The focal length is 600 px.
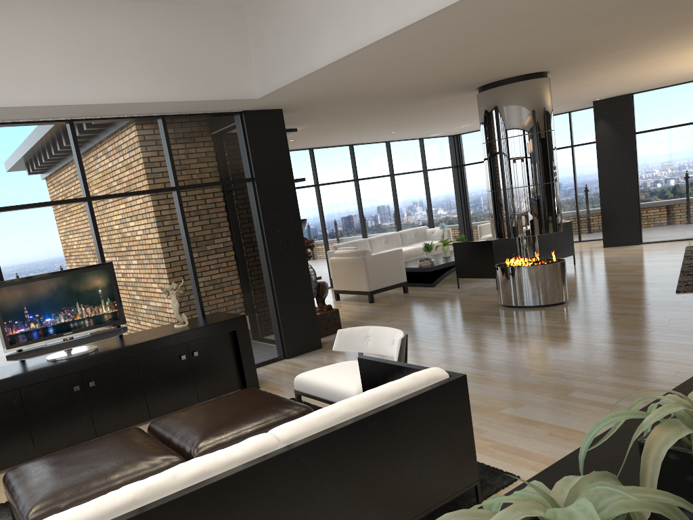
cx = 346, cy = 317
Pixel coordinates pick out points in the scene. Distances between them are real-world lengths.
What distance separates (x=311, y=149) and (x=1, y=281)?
7.41m

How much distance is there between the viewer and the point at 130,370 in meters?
5.17

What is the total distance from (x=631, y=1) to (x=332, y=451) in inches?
158

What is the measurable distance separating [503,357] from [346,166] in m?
7.49

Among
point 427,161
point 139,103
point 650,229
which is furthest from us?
point 427,161

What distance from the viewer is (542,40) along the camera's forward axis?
517cm

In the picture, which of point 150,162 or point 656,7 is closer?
point 656,7

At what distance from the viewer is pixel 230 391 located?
18.8 feet

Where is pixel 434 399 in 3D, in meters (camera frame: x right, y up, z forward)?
(0.41, -0.38, 2.76)

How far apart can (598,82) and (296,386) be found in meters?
6.92

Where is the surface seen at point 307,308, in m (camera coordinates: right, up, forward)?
(-0.45, 0.10, 6.91)

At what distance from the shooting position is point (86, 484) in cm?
302

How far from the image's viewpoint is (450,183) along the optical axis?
13.9m

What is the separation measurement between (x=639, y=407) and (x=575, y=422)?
18.7 inches

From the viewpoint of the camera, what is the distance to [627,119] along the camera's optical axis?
10.8m

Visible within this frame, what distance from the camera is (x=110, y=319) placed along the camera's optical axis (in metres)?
5.25

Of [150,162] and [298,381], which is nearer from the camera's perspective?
[298,381]

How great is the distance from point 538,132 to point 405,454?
5450mm

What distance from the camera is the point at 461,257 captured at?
9390mm

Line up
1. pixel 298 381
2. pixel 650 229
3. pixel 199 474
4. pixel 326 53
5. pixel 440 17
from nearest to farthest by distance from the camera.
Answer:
1. pixel 199 474
2. pixel 440 17
3. pixel 298 381
4. pixel 326 53
5. pixel 650 229

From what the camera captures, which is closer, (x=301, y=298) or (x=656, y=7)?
(x=656, y=7)

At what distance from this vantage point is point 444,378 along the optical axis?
9.41ft

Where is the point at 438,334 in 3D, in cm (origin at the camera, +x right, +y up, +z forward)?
(105, -20, 684)
